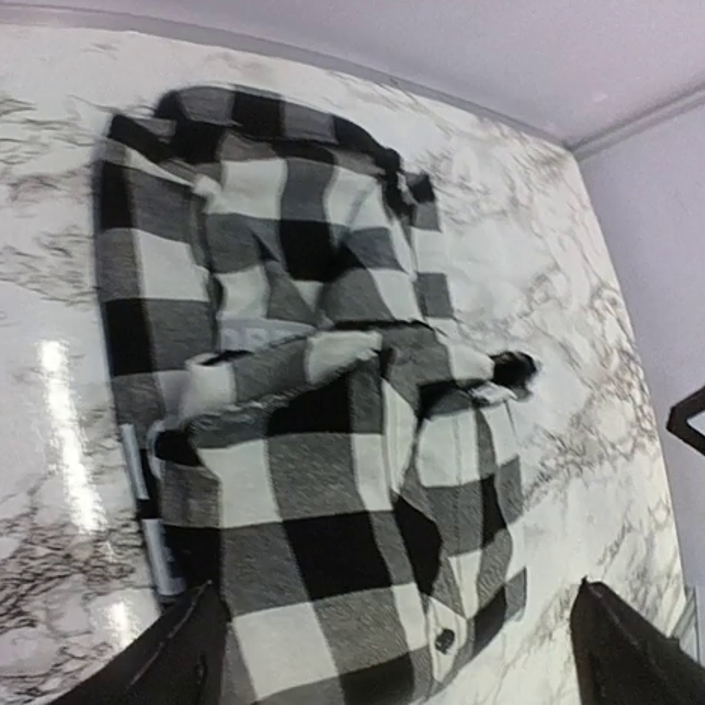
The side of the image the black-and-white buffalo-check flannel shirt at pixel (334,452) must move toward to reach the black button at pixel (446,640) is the right.
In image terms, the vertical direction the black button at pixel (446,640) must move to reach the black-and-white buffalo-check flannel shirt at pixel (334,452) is up.
